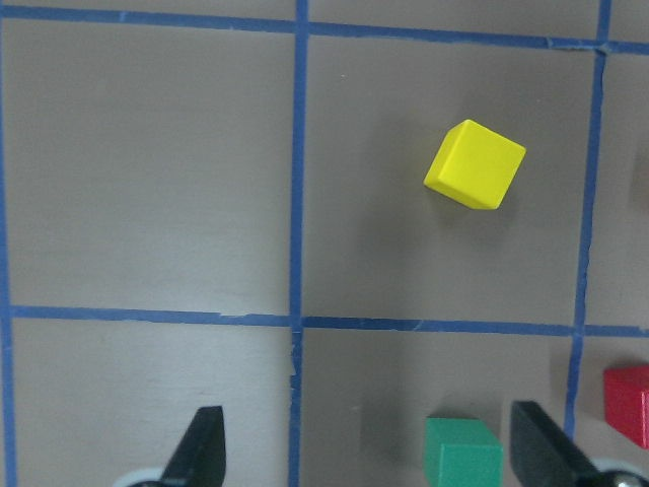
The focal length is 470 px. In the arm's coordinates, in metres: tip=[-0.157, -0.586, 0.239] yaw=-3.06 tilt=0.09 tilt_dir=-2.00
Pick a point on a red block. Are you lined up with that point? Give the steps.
Red block: pixel (625, 385)
Where the gripper would land: (332, 304)
Offset right in the picture ~ 0.235 m
Offset up in the picture ~ -0.069 m
Picture right, in the arm's axes = (cos(yaw), sin(yaw)) = (cos(-3.06), sin(-3.06)) = (-0.997, -0.082)
Picture up, in the arm's axes = (-sin(yaw), cos(yaw)) = (0.082, -0.997)
Move = offset right * picture right + offset up * picture up = 0.235 * (-0.997, -0.082) + (-0.069) * (0.082, -0.997) = (-0.240, 0.050) m
Target = tip + move = (-0.157, -0.586) + (-0.240, 0.050) = (-0.397, -0.536) m
Distance to move = sqrt((-0.240)**2 + 0.050**2) = 0.245 m
Lined up (within 0.02 m)? 0.245 >= 0.02, so no
